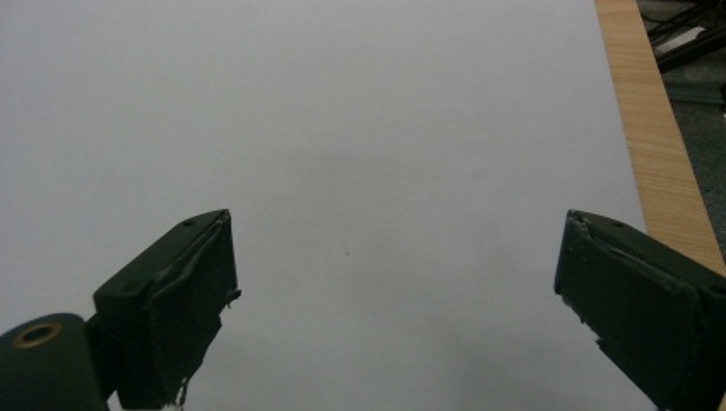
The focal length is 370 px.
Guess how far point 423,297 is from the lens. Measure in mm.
roughly 146 mm
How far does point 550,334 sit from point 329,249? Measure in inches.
roughly 3.6 in
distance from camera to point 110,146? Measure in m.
roughly 0.199 m
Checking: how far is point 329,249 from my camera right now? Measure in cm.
roughly 15.9 cm
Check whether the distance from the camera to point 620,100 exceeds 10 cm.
yes
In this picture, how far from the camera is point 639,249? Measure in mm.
roughly 73 mm
